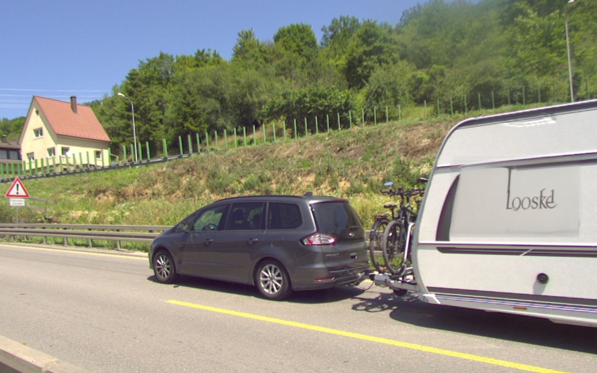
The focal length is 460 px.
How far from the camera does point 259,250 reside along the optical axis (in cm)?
749

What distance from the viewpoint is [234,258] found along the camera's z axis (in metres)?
7.83

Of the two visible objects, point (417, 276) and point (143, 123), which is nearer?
point (417, 276)

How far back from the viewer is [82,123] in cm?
5842

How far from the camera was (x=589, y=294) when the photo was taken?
189 inches

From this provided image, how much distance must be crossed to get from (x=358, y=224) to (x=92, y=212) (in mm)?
22018

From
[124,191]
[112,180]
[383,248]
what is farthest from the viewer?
[112,180]

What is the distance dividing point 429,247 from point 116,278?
6.75 metres

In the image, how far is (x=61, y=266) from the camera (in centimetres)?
1223

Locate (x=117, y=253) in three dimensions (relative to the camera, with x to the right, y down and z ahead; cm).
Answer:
(-637, 229, 1577)

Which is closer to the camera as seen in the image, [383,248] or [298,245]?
[383,248]

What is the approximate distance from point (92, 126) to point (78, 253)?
48.4 metres

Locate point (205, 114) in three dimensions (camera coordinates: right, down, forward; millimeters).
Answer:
(-10963, -8305, 54168)

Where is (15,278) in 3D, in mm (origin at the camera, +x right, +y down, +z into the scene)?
(-6614, 2079, 10193)

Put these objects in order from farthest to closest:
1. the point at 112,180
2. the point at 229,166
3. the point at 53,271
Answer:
the point at 112,180
the point at 229,166
the point at 53,271

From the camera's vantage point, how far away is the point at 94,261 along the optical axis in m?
13.6

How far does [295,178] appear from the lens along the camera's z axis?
21981mm

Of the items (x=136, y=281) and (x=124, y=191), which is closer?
(x=136, y=281)

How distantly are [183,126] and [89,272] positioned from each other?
145 feet

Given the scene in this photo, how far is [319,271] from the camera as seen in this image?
7.02 meters

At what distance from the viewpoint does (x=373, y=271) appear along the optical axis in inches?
252

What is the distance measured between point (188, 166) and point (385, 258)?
21.9m

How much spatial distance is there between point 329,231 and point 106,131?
7245 cm
